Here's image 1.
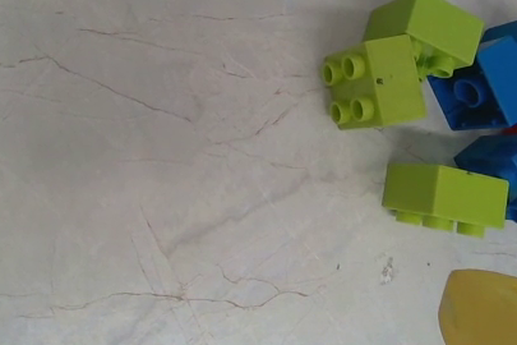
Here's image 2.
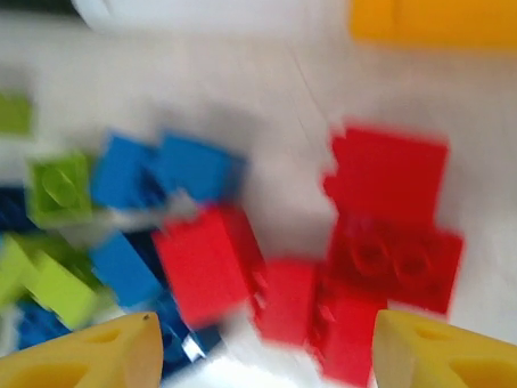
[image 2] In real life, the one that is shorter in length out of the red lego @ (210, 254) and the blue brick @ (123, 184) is the blue brick.
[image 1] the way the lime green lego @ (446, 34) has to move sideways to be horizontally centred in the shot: left.
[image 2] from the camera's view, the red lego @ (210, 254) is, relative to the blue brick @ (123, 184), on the right.
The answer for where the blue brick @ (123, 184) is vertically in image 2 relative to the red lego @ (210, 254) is up.
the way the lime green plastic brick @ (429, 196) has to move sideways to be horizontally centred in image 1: left.
